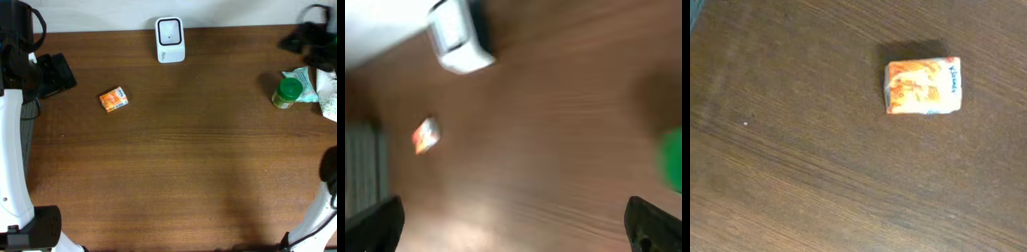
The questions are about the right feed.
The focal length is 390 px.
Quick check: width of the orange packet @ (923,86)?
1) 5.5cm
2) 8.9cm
1

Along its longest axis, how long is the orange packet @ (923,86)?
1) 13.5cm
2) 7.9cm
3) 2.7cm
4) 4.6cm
2

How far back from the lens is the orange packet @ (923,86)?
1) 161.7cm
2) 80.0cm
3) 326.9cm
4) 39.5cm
4

